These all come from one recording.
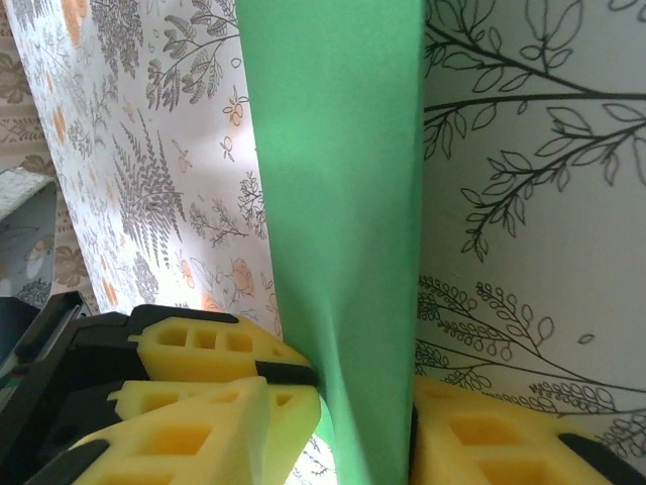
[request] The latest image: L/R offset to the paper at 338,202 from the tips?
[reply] I'd say 0.2cm to the right.
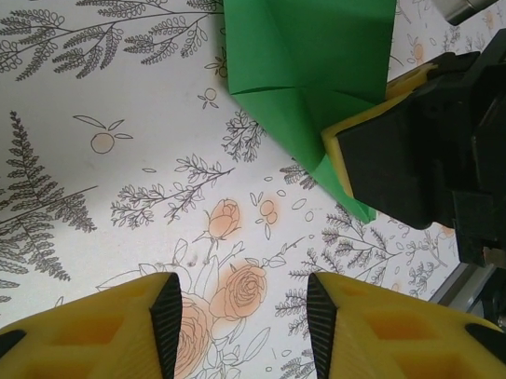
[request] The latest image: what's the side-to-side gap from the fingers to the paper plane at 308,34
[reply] It's 3.2cm to the right.
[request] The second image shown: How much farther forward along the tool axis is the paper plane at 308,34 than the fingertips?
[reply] 11.3cm in the pointing direction.
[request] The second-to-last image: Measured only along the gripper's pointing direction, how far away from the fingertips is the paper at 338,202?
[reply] Looks like 1.4cm.
